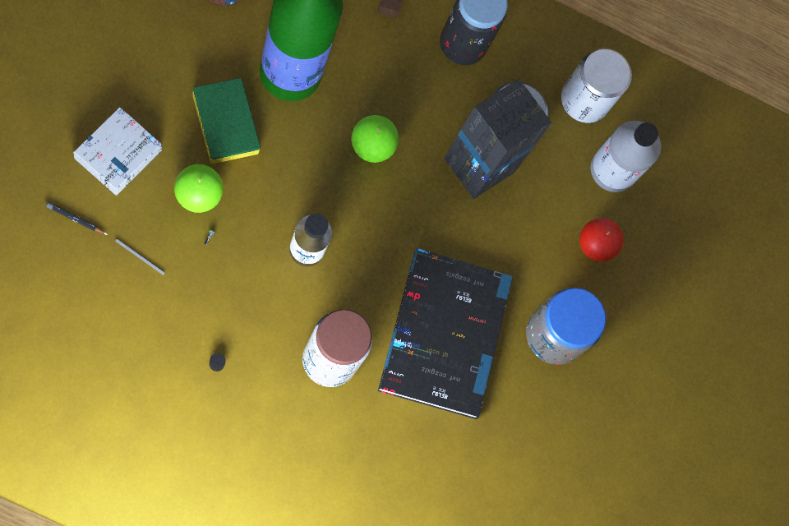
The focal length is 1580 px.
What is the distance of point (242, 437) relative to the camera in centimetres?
208.3

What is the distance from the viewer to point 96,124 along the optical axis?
2.163 metres

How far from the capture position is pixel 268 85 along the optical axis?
2.196 metres

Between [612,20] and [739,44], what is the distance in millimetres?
270

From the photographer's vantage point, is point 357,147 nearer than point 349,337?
No

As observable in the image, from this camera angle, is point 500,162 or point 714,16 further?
point 714,16

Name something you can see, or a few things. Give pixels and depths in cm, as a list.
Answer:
- jar [337, 348]: 197.8 cm
- bottle [625, 155]: 214.9 cm

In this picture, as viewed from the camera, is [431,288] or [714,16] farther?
[714,16]

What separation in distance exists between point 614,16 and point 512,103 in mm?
1245

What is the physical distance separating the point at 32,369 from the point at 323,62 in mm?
558

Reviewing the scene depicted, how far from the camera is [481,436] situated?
2.136 meters

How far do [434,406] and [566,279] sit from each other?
0.869 ft

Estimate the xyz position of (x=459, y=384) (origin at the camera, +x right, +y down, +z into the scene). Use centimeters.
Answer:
(8.7, 16.3, 213.1)

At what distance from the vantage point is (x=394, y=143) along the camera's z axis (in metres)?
2.172

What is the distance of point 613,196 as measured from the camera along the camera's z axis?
2.258 metres

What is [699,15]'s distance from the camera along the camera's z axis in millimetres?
3249

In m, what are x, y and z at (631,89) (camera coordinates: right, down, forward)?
(0.346, -0.252, 2.306)

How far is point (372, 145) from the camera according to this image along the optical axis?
216.0cm
